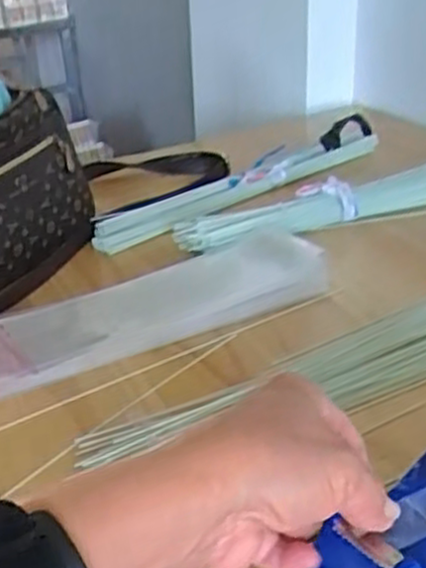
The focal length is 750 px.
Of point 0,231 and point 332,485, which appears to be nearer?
point 332,485

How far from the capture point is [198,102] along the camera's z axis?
192.5cm

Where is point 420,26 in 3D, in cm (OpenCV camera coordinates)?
(35.9, -44.5, 136.1)

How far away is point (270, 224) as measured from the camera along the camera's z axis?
794 millimetres

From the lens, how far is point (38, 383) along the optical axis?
59.7 centimetres

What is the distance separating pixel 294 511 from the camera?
26.4 cm

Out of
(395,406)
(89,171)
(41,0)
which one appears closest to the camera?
(395,406)

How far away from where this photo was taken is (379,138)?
1046mm

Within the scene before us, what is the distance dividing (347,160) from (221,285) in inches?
14.65

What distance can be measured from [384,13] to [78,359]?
961 mm

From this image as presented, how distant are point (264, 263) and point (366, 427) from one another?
0.782 feet

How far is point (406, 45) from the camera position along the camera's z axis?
1.385m

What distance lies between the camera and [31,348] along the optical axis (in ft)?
2.014

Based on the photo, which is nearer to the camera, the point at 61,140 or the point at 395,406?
the point at 395,406

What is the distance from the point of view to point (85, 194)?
84.6 centimetres

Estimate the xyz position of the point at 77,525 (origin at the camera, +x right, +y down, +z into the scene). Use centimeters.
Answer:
(-4.1, 7.3, 22.3)

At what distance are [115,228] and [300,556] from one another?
566 millimetres

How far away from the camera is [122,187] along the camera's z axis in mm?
994

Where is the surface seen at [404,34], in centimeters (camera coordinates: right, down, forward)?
(33.3, -43.4, 136.5)

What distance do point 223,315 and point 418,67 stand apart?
3.085ft

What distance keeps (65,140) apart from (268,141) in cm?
38.3

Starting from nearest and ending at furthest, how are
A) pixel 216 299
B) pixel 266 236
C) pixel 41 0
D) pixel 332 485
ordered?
1. pixel 332 485
2. pixel 216 299
3. pixel 266 236
4. pixel 41 0

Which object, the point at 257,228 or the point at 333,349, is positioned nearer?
the point at 333,349
